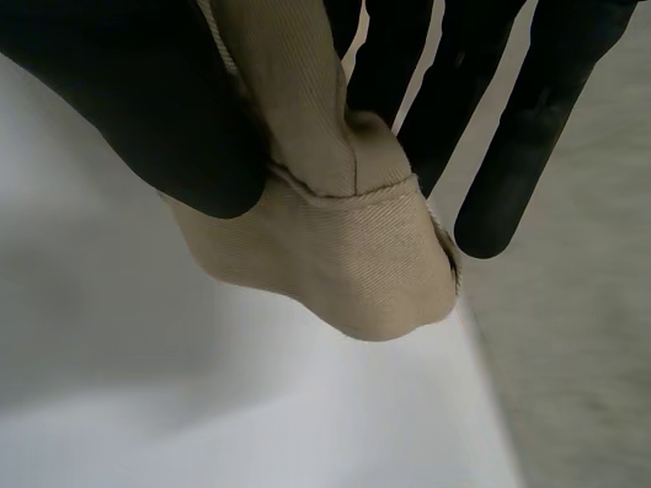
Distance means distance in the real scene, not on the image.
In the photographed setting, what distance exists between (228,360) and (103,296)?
0.07 m

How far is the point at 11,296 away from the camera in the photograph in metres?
0.17

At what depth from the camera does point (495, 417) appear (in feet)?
1.79

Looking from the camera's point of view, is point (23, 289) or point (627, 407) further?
point (627, 407)

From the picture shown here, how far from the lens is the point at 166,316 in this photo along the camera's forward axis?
21.7cm

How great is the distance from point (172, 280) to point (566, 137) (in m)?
0.49

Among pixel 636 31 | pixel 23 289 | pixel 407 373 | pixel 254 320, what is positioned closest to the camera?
pixel 23 289

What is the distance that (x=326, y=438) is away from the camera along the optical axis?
10.67 inches

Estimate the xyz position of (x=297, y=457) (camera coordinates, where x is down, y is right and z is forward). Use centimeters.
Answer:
(11.1, -1.5, 25.1)

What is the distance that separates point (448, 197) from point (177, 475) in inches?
19.45

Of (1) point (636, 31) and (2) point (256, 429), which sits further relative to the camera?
(1) point (636, 31)

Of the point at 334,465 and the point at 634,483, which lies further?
the point at 634,483

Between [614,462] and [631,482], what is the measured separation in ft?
0.07

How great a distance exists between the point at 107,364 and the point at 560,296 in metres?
0.50

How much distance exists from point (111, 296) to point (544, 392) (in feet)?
1.65

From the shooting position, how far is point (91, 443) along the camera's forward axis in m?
0.18

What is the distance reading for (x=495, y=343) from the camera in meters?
0.57

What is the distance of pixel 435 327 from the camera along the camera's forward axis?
45.3 centimetres

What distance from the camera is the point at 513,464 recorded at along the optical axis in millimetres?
555

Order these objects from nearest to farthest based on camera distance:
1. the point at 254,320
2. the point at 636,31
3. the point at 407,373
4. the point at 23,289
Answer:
the point at 23,289, the point at 254,320, the point at 407,373, the point at 636,31

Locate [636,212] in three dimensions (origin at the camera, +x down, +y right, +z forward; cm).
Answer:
(-3.4, 33.1, 50.7)

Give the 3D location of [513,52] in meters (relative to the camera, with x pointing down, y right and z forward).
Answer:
(-0.233, 0.228, 0.581)

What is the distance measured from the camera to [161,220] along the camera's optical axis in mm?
229
